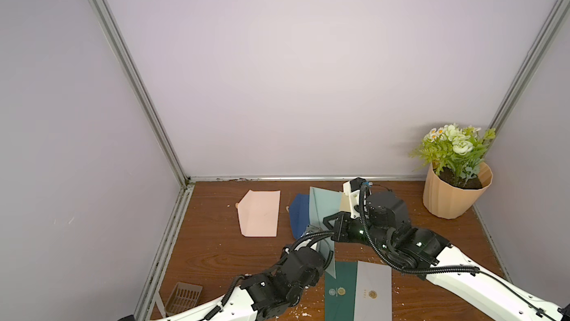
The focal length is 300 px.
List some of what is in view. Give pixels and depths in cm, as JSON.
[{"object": "pink envelope", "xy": [258, 211], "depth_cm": 112.9}, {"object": "green plant white flowers", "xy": [456, 150], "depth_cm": 89.9}, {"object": "ribbed terracotta plant pot", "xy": [444, 200], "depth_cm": 100.9}]
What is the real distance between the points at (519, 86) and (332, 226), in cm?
76.6
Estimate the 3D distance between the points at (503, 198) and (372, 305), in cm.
58.3
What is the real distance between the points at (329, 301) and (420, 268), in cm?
44.6
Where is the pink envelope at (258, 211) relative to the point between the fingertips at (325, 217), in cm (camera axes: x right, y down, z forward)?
-23.0, -0.7, 39.5
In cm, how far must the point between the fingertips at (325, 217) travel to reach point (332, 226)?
4.3
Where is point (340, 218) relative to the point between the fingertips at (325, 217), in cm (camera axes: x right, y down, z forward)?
2.6, -0.1, -9.8
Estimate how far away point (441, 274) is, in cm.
49.6
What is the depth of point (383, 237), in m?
0.579
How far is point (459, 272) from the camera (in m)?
0.481
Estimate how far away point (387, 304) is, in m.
0.899
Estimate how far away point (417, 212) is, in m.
1.127
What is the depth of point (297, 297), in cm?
60.8
